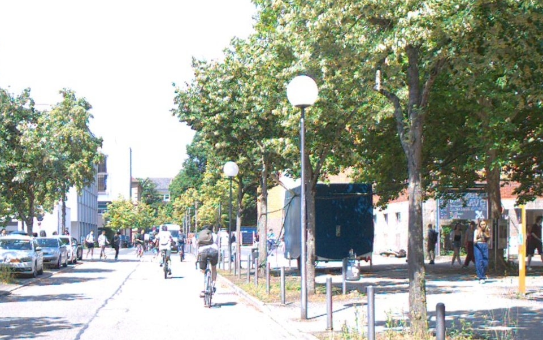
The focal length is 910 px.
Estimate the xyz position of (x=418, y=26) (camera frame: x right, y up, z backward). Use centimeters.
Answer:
(152, 142, -988)

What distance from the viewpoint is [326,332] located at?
44.0 ft

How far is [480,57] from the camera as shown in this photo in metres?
11.4

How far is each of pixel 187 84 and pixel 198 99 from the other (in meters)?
1.53

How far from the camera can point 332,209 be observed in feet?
107

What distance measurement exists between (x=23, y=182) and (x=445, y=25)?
2857cm

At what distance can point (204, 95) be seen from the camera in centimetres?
2975

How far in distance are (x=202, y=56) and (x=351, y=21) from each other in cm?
1821

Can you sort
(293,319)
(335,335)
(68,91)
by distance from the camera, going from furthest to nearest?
(68,91) > (293,319) > (335,335)

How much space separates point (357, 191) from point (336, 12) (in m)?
21.4

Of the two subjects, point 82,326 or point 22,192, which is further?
point 22,192

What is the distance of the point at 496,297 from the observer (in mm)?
18496

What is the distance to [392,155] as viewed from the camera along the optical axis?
100 ft

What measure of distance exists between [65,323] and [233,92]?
49.0ft

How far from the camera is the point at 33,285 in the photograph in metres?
28.1

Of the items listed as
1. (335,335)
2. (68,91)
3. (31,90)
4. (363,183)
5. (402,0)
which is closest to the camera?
(402,0)

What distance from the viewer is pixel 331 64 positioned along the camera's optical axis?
1248 cm

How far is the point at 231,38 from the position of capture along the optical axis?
31.3 metres

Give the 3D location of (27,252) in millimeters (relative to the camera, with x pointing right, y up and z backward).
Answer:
(-8791, -2828, -32227)

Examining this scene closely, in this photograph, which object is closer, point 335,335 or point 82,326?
point 335,335

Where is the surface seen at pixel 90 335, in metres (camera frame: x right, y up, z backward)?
(-2.75, -2.39, -13.60)

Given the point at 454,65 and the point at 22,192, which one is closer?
the point at 454,65

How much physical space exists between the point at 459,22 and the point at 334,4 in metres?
1.64
